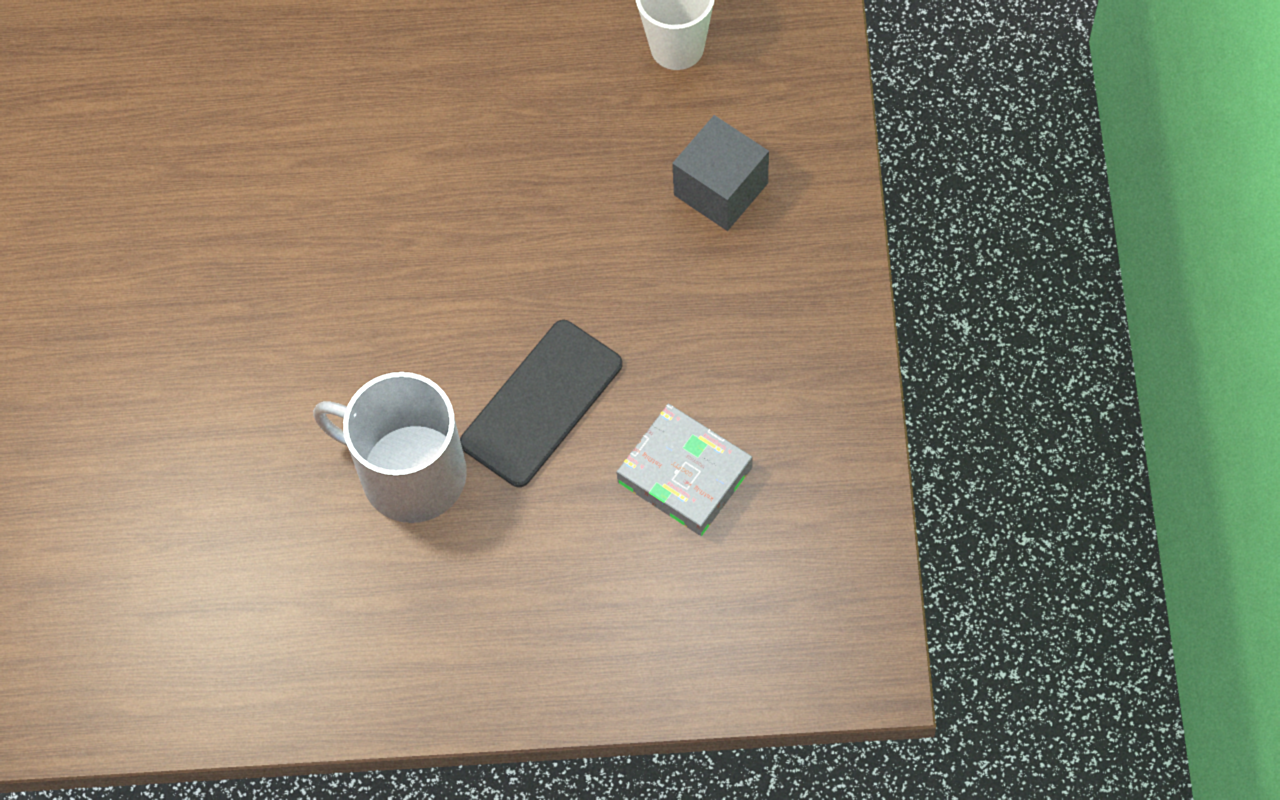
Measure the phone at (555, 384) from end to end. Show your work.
Physical size ≈ 14.1 cm
Endpoints: (488, 467), (593, 338)
Size in the image = √((593 - 488)² + (467 - 338)²) = 166 px
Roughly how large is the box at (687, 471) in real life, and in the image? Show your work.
Physical size ≈ 8.7 cm
Endpoints: (640, 440), (729, 498)
Size in the image = √((729 - 640)² + (498 - 440)²) = 106 px
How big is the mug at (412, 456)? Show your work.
Physical size ≈ 12.4 cm
Endpoints: (365, 385), (447, 508)
Size in the image = √((447 - 365)² + (508 - 385)²) = 148 px
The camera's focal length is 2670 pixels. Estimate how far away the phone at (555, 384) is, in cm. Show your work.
Depth = focal length × physical size / size in the image = 2670 × 14.1 / 166 = 226.8 cm
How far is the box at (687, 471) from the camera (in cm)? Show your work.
Depth = focal length × physical size / size in the image = 2670 × 8.7 / 106 = 219.1 cm
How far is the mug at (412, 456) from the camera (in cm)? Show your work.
Depth = focal length × physical size / size in the image = 2670 × 12.4 / 148 = 223.7 cm
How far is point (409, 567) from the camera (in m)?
2.15
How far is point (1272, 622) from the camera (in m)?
2.40
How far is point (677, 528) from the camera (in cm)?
215.1
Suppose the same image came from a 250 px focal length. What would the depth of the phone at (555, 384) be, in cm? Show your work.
Depth = focal length × physical size / size in the image = 250 × 14.1 / 166 = 21.2 cm
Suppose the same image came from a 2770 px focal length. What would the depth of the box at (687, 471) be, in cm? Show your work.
Depth = focal length × physical size / size in the image = 2770 × 8.7 / 106 = 227.3 cm
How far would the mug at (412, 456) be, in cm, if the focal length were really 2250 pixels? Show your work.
Depth = focal length × physical size / size in the image = 2250 × 12.4 / 148 = 188.5 cm
